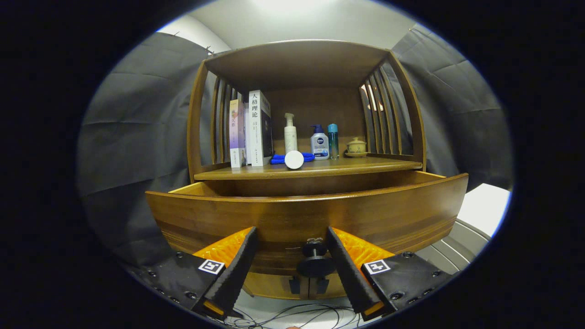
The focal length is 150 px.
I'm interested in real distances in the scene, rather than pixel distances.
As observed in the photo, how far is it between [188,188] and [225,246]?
19.9cm

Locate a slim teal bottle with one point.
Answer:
[333,140]

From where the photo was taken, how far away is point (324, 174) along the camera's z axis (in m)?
0.272

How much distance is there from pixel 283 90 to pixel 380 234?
26.46 inches

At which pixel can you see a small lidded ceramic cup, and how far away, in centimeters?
(356, 147), 48.8 centimeters

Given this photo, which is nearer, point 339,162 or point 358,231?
point 358,231

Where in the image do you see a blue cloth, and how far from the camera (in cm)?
(279, 158), 43.9 cm

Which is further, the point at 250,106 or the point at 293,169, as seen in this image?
the point at 250,106

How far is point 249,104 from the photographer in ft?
1.257

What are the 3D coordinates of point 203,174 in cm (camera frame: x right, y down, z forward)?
(-20.8, 1.0, 28.7)

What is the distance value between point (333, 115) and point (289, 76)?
0.256 meters

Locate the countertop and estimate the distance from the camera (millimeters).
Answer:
(365,166), 279 millimeters

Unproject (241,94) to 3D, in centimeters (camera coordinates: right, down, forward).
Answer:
(-23.8, -37.9, 53.7)

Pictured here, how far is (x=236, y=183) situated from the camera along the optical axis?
0.372m

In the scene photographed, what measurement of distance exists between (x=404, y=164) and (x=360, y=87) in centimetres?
46.6

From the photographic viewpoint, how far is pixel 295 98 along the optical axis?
0.572 meters

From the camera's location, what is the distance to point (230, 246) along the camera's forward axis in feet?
0.337

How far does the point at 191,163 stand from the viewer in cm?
28.3

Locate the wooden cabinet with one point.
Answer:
(306, 63)

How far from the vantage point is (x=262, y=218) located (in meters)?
0.146

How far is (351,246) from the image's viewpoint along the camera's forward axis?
10.3cm

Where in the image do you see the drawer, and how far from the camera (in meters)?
(306,219), 0.144 meters
